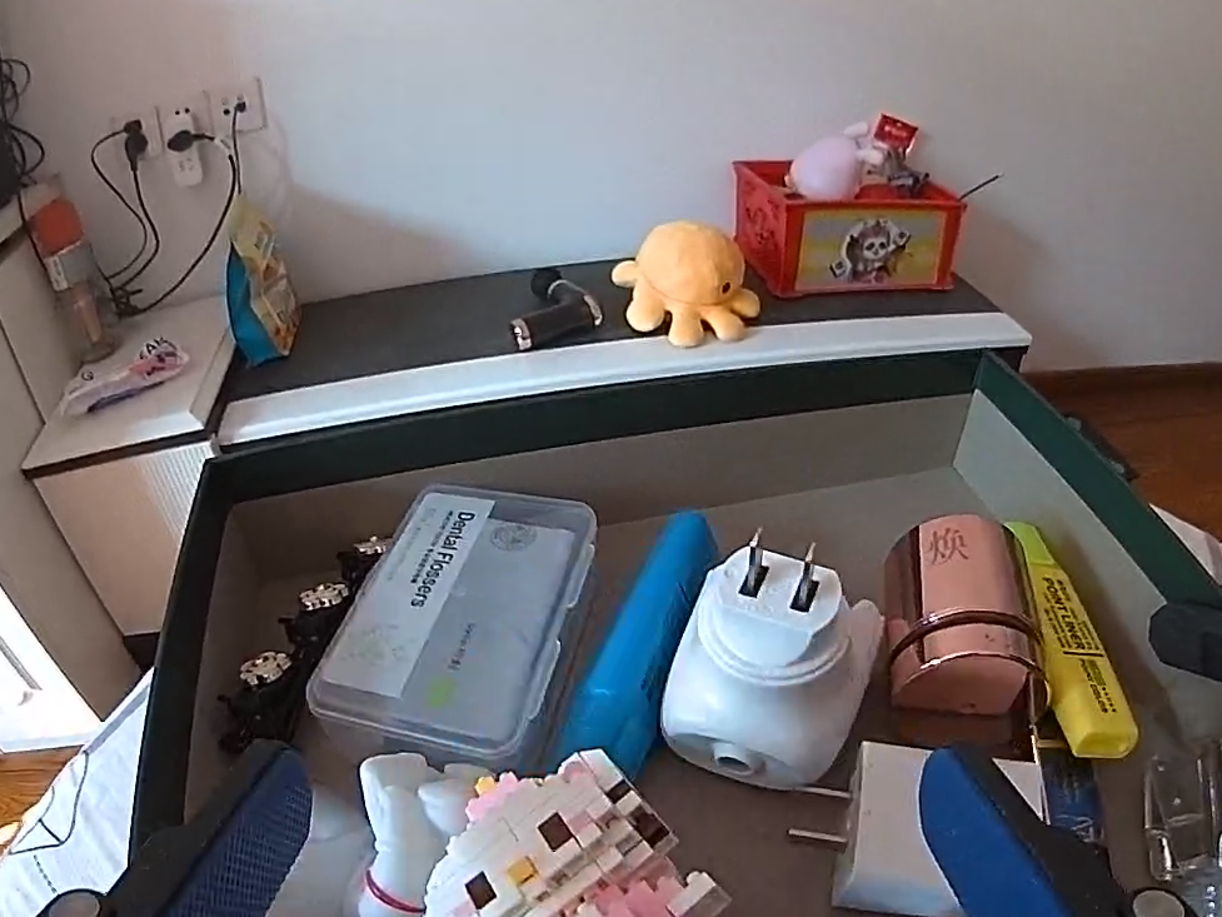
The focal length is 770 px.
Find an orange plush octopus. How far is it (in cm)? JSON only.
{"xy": [688, 280], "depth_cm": 97.4}
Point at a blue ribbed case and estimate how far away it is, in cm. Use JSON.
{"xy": [638, 631], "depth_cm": 20.8}
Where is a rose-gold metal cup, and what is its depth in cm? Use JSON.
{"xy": [957, 618], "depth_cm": 18.3}
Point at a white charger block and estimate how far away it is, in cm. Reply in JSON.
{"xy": [888, 831], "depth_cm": 16.0}
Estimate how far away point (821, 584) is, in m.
0.174
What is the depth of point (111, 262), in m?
0.999
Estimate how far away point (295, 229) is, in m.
1.076
